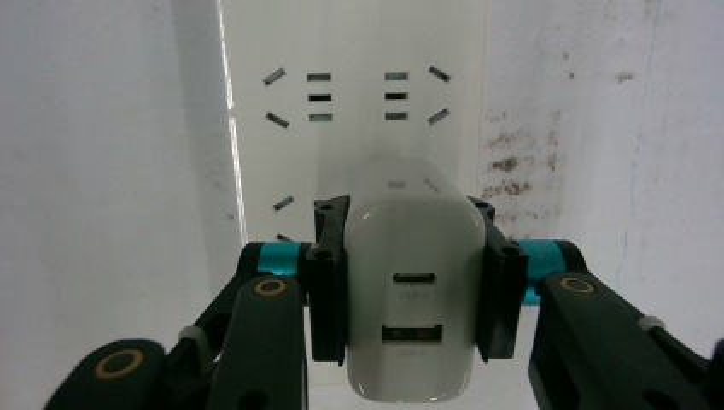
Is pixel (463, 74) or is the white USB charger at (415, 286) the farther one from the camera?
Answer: Pixel (463, 74)
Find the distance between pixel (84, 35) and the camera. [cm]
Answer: 13.8 centimeters
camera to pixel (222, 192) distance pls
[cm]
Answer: 15.5 centimeters
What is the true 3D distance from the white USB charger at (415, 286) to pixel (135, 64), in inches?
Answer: 5.4 inches
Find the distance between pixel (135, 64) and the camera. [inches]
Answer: 5.6 inches
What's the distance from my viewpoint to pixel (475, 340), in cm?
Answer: 8.6 centimeters
